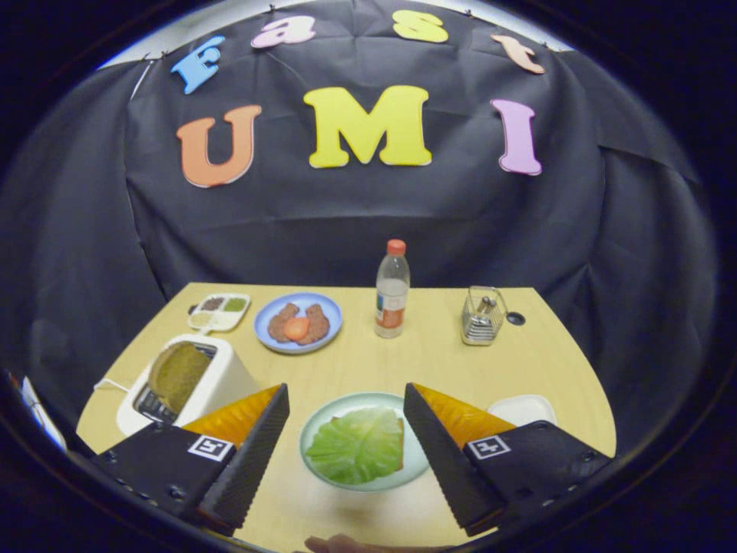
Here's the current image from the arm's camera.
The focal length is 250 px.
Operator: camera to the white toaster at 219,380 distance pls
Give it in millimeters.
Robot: 222
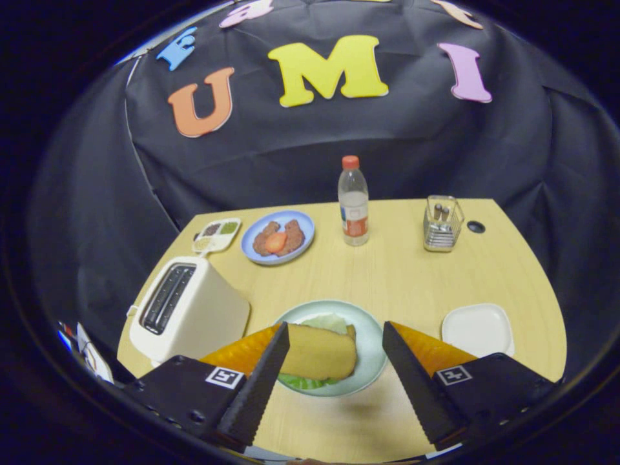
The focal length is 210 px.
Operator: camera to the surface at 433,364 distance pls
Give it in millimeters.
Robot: 66
